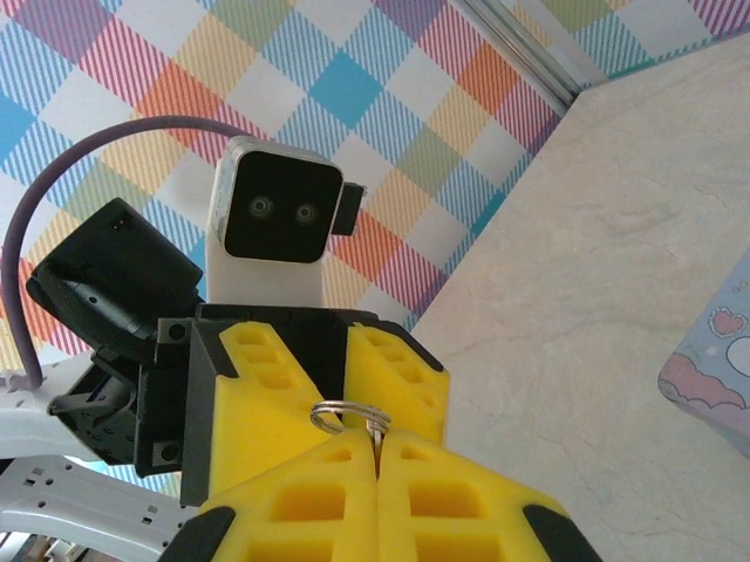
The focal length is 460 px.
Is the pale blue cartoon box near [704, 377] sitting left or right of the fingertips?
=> Right.
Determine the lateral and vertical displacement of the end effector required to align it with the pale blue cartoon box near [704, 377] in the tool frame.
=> Right 0.169 m, then down 0.074 m.
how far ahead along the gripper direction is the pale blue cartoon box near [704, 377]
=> 0.120 m.
